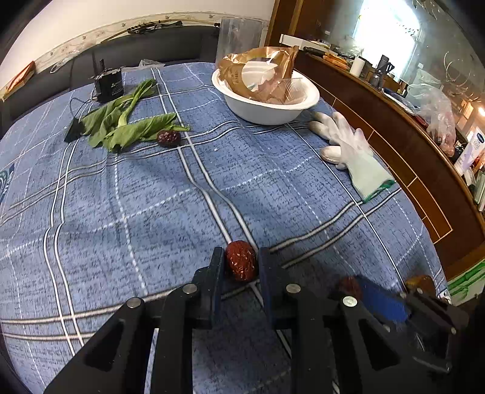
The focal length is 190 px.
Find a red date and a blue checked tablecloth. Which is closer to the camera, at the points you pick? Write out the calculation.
Red date: at (241, 260), depth ≈ 11.7 cm
Blue checked tablecloth: at (152, 197), depth ≈ 14.4 cm
Depths: 11.7 < 14.4
Answer: red date
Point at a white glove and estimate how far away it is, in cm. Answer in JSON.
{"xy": [355, 151], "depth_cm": 20.1}
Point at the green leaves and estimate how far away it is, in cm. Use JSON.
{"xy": [127, 127], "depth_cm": 17.2}
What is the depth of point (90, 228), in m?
0.116
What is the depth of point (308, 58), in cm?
58.6
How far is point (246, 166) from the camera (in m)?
0.178
